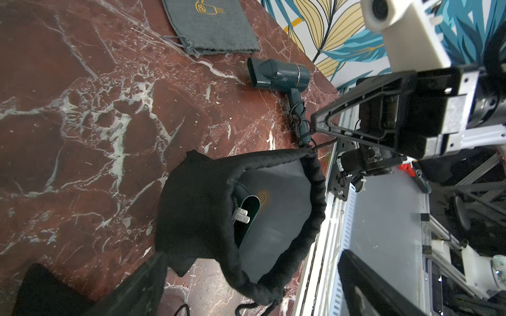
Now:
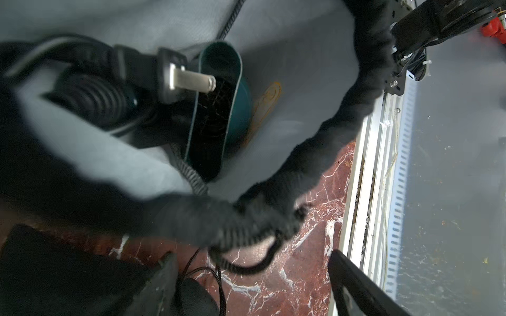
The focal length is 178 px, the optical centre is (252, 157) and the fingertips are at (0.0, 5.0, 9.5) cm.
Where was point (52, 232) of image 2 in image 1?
[57, 274]
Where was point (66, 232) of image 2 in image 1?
[68, 276]
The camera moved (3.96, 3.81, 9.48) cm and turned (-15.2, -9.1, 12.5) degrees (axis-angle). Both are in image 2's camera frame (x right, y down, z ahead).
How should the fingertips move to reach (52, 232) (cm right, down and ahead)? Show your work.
Match in image 1: (57, 274)
Lens distortion: small
Without the rotation = (57, 274) rotated by (15.2, 9.1, -12.5) degrees = (147, 232)
Disparity in x = 147 - 52 = 95 px
Pixels from centre = 147 - 252 = -105 px
Depth = (focal length · move right - pixels from centre · move ahead) / disparity = (178 · 3.96 - (-105) · 9.48) / 95 = (704.88 - (-995.4)) / 95 = 1700.28 / 95 = 17.9 cm
Right of the camera ≈ -20.2 cm
Down from the camera ≈ 7.1 cm
Offset = (right, down, depth) - fingertips = (-20.2, 7.1, 17.9) - (0.0, 5.0, 9.5) = (-20.2, 2.1, 8.4) cm
Between the fingers? no
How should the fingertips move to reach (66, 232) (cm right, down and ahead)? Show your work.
Match in image 1: (68, 276)
Lens distortion: small
Without the rotation = (68, 276) rotated by (15.2, 9.1, -12.5) degrees = (155, 232)
Disparity in x = 155 - 66 = 89 px
Pixels from centre = 155 - 252 = -97 px
Depth = (focal length · move right - pixels from centre · move ahead) / disparity = (178 · 3.96 - (-97) · 9.48) / 89 = (704.88 - (-919.56)) / 89 = 1624.44 / 89 = 18.3 cm
Right of the camera ≈ -19.2 cm
Down from the camera ≈ 7.2 cm
Offset = (right, down, depth) - fingertips = (-19.2, 7.2, 18.3) - (0.0, 5.0, 9.5) = (-19.2, 2.2, 8.8) cm
Between the fingers? no
